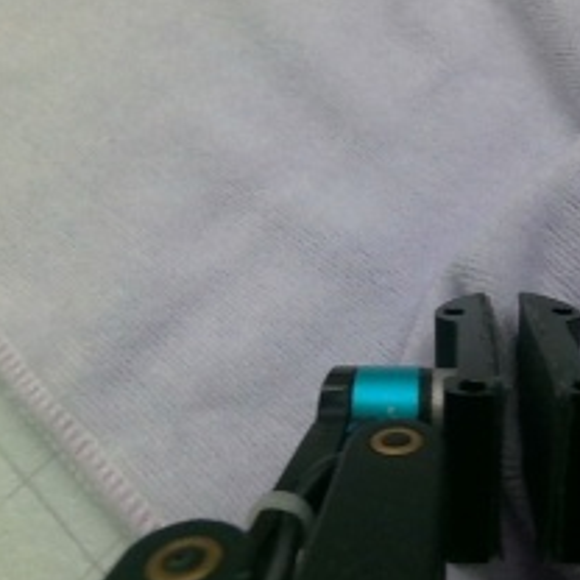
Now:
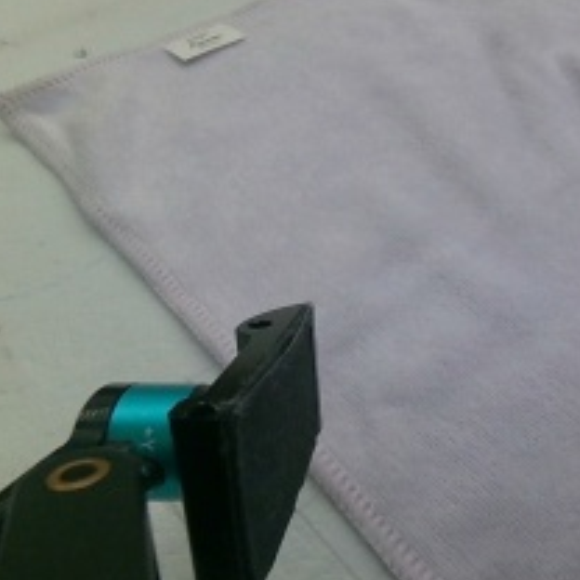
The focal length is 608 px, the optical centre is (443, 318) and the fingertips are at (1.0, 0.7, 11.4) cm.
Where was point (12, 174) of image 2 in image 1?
out of view
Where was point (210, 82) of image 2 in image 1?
[1, 4]
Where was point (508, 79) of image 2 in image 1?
out of view
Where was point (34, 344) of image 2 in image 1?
out of view
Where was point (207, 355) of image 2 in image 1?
out of view
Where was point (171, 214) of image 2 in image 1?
out of view
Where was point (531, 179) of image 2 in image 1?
[398, 79]
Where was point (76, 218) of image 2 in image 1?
out of view
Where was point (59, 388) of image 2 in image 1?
out of view
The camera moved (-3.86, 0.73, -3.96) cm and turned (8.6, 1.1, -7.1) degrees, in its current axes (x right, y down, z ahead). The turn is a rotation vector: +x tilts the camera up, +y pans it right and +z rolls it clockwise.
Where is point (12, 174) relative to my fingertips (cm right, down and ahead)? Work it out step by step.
In image 1: out of view, so can't triangulate
Estimated depth: about 20.6 cm
Right of the camera: about -14.8 cm
Down from the camera: about -4.9 cm
From the fingertips = (right, down, depth) - fingertips = (-14.8, -4.9, 20.6) - (1.0, 0.7, 11.4) = (-15.8, -5.6, 9.2) cm
Is that point where the fingertips would close? no
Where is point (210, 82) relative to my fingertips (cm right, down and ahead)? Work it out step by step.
In image 1: (1, 4)
Lens distortion: small
Without the rotation = (1, 4) rotated by (-8.6, -1.1, 7.1) degrees = (49, 60)
Shift in x = 49 - 210 = -161 px
Pixels from centre = 49 - 443 = -394 px
Depth = (focal length * move right - pixels from centre * move ahead) / shift = (608 * (-3.86) - (-394) * (-3.96)) / (-161) = (-2346.88 - 1560.24) / (-161) = -3907.12 / (-161) = 24.3 cm
Right of the camera = (x - centre x) * depth / focal length = (210 - 443) * 24.3 / 608 = -9.3 cm
Down from the camera = (y - centre y) * depth / focal length = (82 - 318) * 24.3 / 608 = -9.4 cm
From the fingertips = (right, down, depth) - fingertips = (-9.3, -9.4, 24.3) - (1.0, 0.7, 11.4) = (-10.3, -10.1, 12.9) cm
Is that point where the fingertips would close? no
